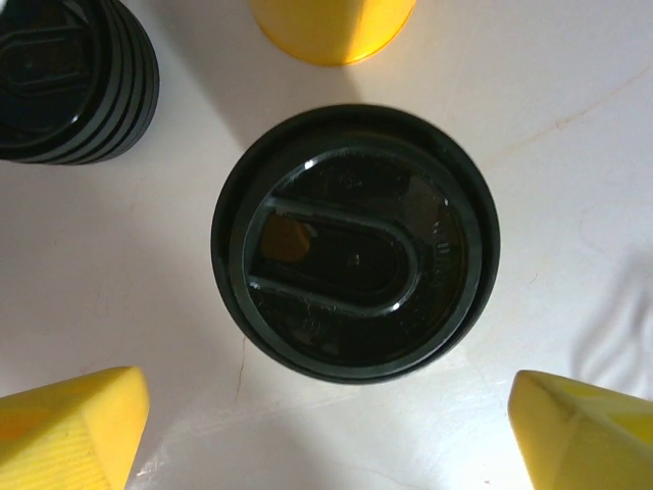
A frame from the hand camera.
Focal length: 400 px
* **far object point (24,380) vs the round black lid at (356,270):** Point (24,380).
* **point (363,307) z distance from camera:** 11 centimetres.
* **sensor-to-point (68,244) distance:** 24 centimetres.
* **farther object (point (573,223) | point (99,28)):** Point (573,223).
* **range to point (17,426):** 7 centimetres.
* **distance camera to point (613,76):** 21 centimetres.
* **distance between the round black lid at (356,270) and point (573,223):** 17 centimetres.
